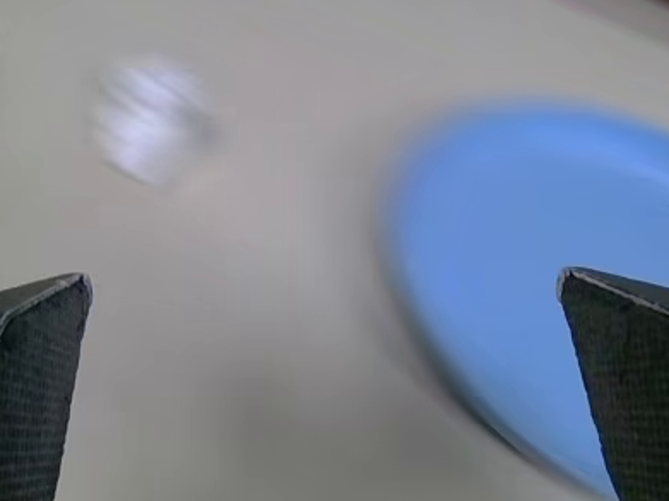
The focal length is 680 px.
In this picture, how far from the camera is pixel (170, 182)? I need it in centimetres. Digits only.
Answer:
26.3
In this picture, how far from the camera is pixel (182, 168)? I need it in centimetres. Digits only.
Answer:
27.0
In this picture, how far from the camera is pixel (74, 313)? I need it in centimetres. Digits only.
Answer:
9.3
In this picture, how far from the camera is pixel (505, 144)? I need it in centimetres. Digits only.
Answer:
30.8
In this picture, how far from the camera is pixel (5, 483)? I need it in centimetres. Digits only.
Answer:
6.7
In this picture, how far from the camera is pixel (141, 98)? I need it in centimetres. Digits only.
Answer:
24.8
